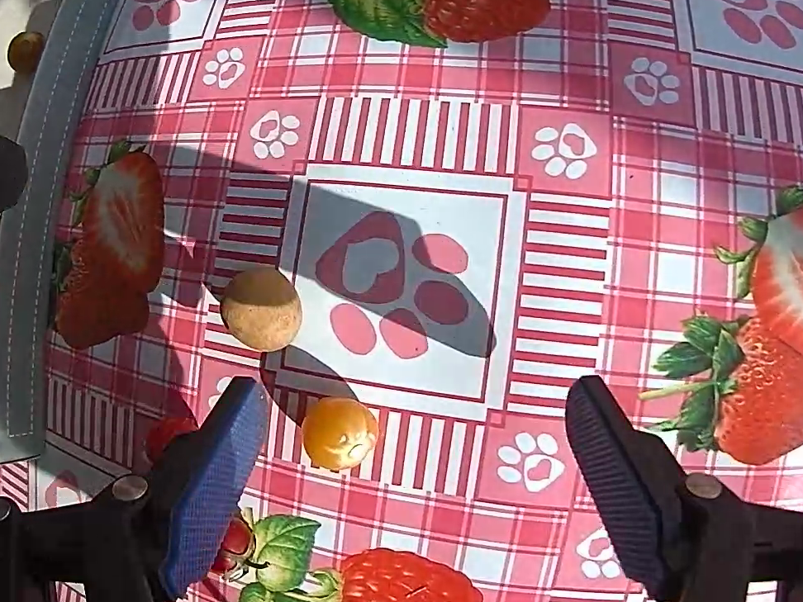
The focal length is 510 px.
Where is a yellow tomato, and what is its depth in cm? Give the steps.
Pixel: (342, 430)
Edges: (301, 434), (378, 434)
Size in the image = 378 - 301 = 77 px
Physical size ≈ 2.2 cm
Distance from the camera = focal length · physical size / size in the image = 510 · 2.2 / 77 = 14.6 cm
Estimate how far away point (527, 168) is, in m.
0.153
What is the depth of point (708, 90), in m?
0.145
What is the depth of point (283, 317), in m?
0.143
